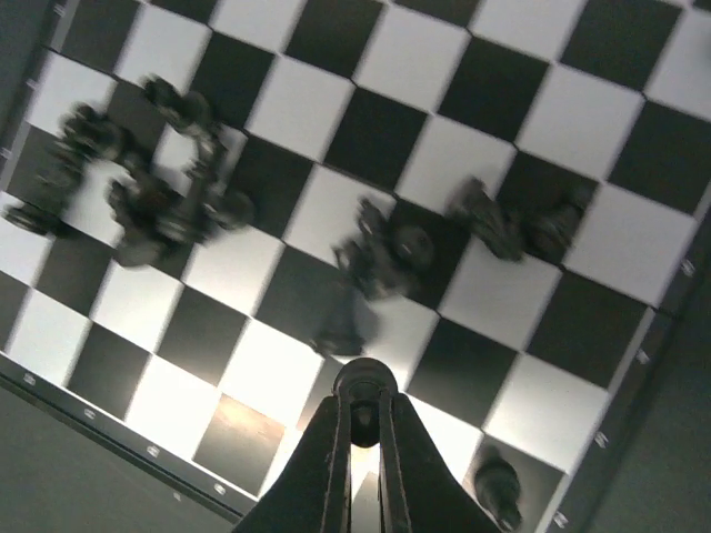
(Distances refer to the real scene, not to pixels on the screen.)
How far would I have to move to get from the spot at pixel [213, 254] to the spot at pixel [689, 374] in a straight line?
7 inches
How far would I have to move to get from the spot at pixel [432, 461] to the spot at pixel [427, 385] in a straight line?
A. 2 inches
B. 4 inches
C. 7 inches
B
How far would I have to move to get from the spot at pixel [678, 355] to the spot at pixel [466, 429] in a straight line?
A. 2 inches
B. 3 inches
B
From where this photo was taken, how far away is the spot at pixel [213, 254]?
A. 7 inches
B. 4 inches
C. 11 inches
A
In this picture, how far from the camera is the spot at pixel [689, 374]?
A. 3 inches
B. 11 inches
C. 6 inches
C
I'd like the distance from the camera to the spot at pixel [678, 355].
A. 3 inches
B. 6 inches
B
